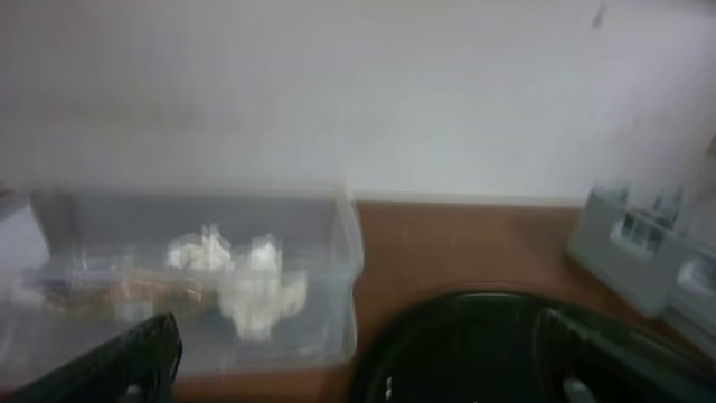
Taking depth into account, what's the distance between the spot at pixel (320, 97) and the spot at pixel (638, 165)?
~65.8cm
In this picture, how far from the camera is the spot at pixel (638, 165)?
~73.6cm
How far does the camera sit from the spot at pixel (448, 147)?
~65.1cm
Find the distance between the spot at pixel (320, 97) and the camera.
~58.3cm
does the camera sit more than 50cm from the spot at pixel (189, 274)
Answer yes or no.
no
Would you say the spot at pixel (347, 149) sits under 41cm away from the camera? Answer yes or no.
no
